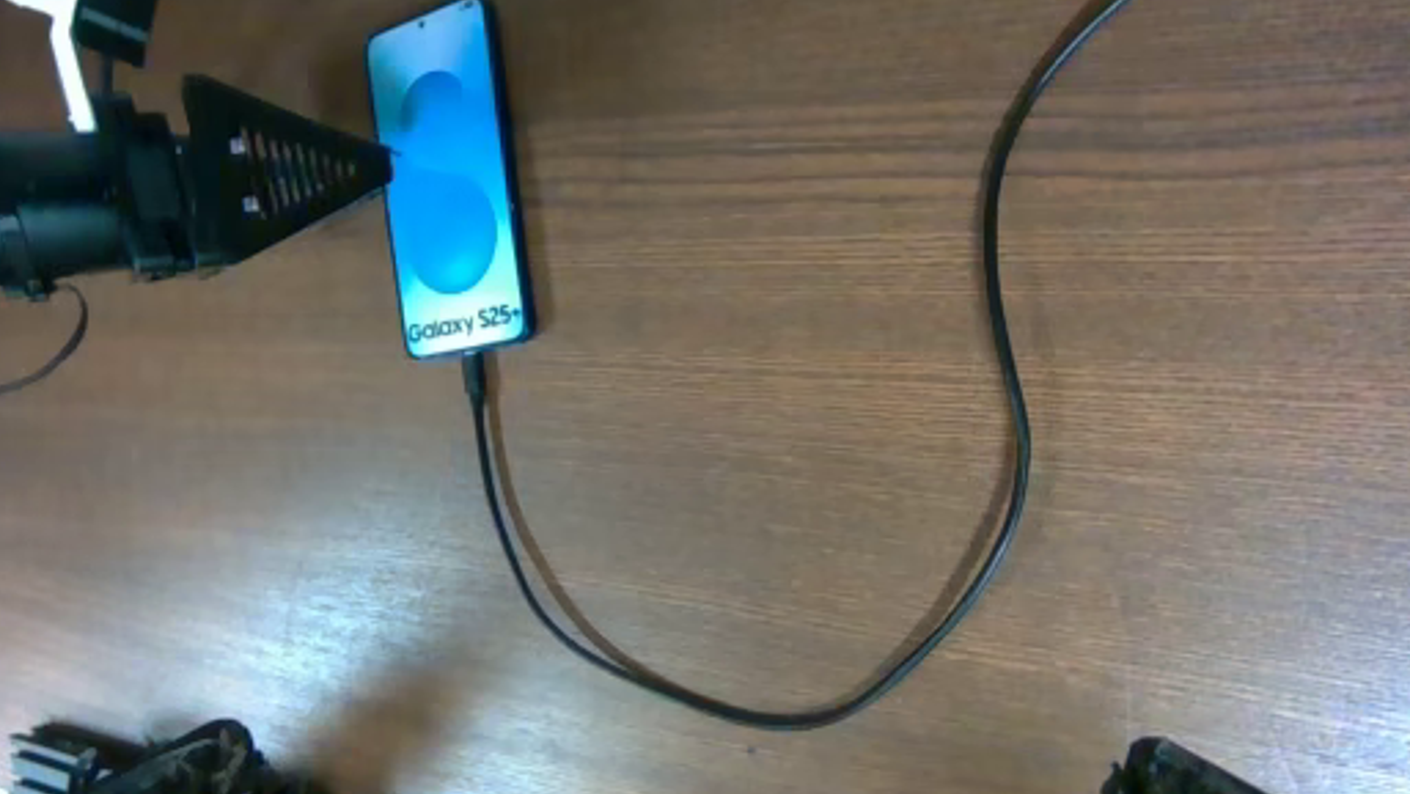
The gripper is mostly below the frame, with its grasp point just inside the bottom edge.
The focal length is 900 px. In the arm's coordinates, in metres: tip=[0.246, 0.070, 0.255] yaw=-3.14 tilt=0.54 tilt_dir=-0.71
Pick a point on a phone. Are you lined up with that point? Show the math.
Phone: pixel (443, 130)
Going straight down, the gripper lands at: (988, 486)
Gap right in the image ≈ -0.248 m
Gap up in the image ≈ 0.154 m
Image right, in the arm's axes = (cos(yaw), sin(yaw)) = (cos(-3.14), sin(-3.14)) = (-1.000, -0.002)
Image up, in the arm's axes = (-sin(yaw), cos(yaw)) = (0.002, -1.000)
Move = gap right × image right + gap up × image up = -0.248 × (-1.000, -0.002) + 0.154 × (0.002, -1.000) = (0.248, -0.154) m
New position = tip + move = (0.246, 0.070) + (0.248, -0.154) = (0.494, -0.084) m
Length of the move = √(0.248² + (-0.154)²) = 0.292 m
Lined up (within 0.02 m)? 0.292 ≥ 0.02, so no
